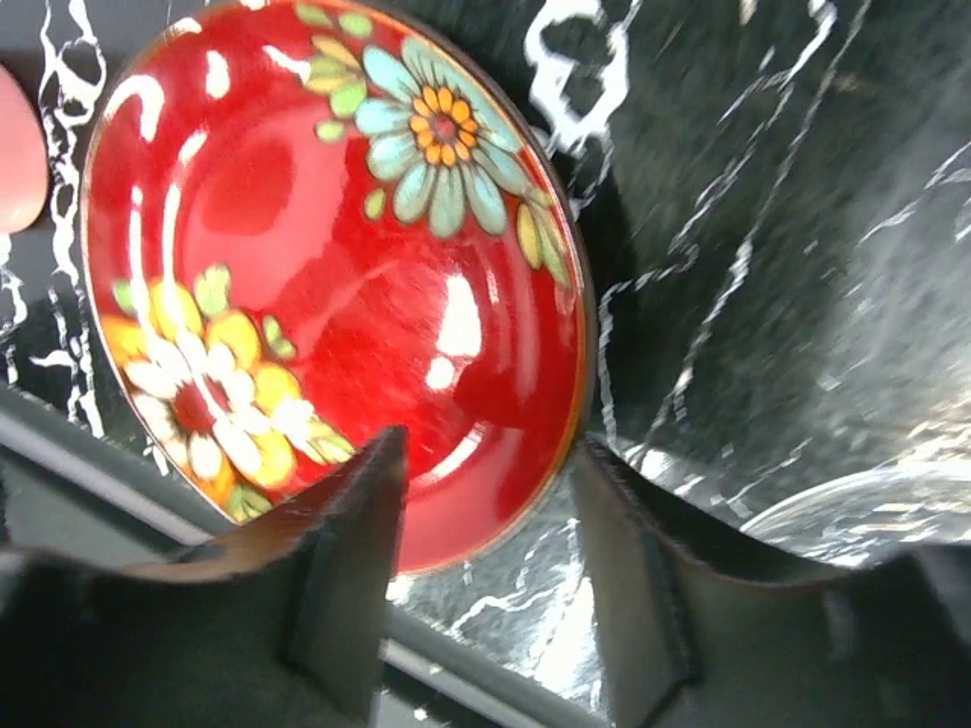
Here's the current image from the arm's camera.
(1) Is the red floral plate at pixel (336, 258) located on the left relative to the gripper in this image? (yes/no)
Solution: yes
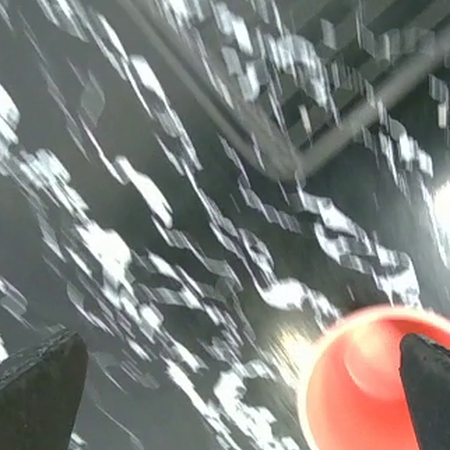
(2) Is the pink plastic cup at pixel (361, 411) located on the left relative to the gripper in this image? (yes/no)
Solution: no
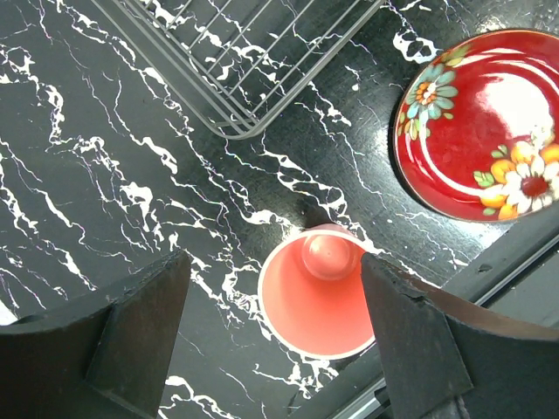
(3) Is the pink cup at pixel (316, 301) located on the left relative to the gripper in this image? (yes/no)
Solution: no
